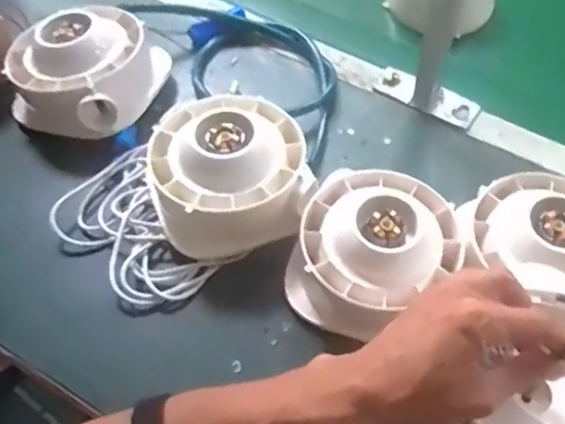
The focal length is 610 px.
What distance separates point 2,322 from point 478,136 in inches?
18.45

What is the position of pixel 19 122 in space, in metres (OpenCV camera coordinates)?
(-0.260, -0.088, 0.637)

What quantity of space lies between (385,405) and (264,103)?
0.323 meters

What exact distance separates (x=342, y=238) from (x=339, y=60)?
27.2 cm

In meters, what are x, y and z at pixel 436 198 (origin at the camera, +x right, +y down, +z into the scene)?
(0.128, -0.011, 0.499)

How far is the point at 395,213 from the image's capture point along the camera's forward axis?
469mm

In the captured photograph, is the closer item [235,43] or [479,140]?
[479,140]

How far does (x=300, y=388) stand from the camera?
1.157 ft

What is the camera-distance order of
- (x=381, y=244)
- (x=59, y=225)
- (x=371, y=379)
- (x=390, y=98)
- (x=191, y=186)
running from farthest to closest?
(x=390, y=98) → (x=59, y=225) → (x=191, y=186) → (x=381, y=244) → (x=371, y=379)

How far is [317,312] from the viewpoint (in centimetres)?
48.6

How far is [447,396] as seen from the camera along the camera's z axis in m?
0.315

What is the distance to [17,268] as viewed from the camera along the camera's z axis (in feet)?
1.825

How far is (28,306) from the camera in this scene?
53.9cm

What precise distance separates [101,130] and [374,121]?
270mm

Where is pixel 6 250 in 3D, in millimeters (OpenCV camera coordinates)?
(-244, 35, 566)

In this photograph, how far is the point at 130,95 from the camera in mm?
611

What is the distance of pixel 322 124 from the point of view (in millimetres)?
615

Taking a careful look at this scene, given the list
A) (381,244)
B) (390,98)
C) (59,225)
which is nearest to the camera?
(381,244)

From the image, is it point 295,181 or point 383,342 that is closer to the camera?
point 383,342

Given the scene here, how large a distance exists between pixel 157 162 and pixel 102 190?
0.301 ft

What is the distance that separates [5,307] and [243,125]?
255 millimetres

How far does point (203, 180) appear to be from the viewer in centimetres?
50.9

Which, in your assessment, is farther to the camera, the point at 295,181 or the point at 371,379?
the point at 295,181
